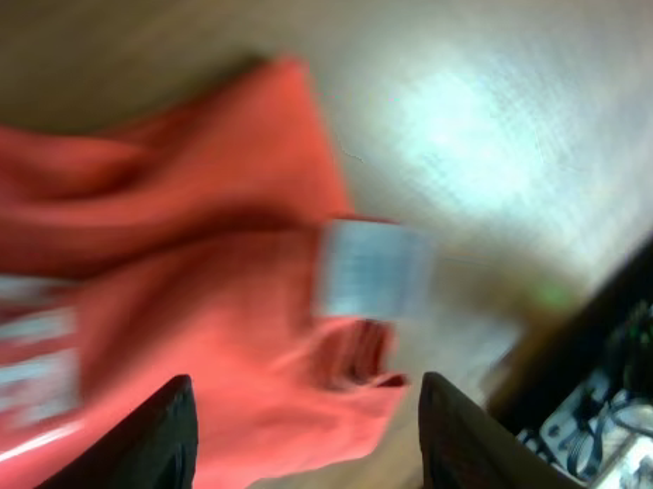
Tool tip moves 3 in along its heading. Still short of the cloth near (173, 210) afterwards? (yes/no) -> Yes
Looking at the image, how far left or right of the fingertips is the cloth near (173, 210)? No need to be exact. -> Left 5 cm
